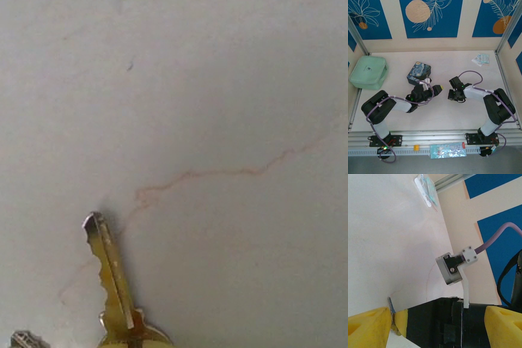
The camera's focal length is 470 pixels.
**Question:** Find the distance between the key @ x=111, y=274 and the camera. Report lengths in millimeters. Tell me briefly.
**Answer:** Roughly 90 mm.

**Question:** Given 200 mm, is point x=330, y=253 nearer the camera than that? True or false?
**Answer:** True

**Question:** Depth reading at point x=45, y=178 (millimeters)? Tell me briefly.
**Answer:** Roughly 92 mm.

